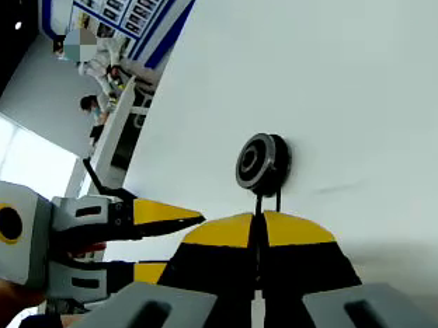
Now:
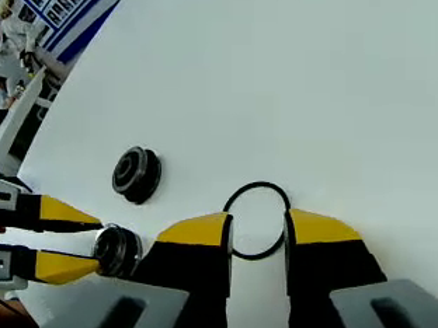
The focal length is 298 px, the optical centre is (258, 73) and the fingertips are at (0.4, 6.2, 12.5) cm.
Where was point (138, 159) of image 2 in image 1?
[264, 147]
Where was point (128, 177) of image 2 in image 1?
[256, 169]
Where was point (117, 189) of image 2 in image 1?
[243, 185]
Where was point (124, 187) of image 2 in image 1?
[252, 181]
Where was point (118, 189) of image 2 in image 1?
[245, 184]
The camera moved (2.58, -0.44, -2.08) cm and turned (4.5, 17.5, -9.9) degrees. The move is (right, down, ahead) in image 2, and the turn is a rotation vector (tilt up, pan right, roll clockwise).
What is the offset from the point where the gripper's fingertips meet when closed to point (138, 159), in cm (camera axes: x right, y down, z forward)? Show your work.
Match in image 1: (264, 147)
Lens distortion: too large to triangulate
Depth: about 20.5 cm
Right of the camera: about -9.1 cm
Down from the camera: about 6.4 cm
Offset = (right, down, depth) - fingertips = (-9.1, 6.4, 20.5) - (0.4, 6.2, 12.5) = (-9.5, 0.2, 8.0) cm
If I closed now, would that point be between the fingertips? no
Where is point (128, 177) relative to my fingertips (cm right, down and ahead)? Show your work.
Match in image 1: (256, 169)
Lens distortion: too large to triangulate
Depth: about 19.5 cm
Right of the camera: about -9.6 cm
Down from the camera: about 7.6 cm
Offset = (right, down, depth) - fingertips = (-9.6, 7.6, 19.5) - (0.4, 6.2, 12.5) = (-10.0, 1.4, 7.0) cm
If I closed now, would that point be between the fingertips? no
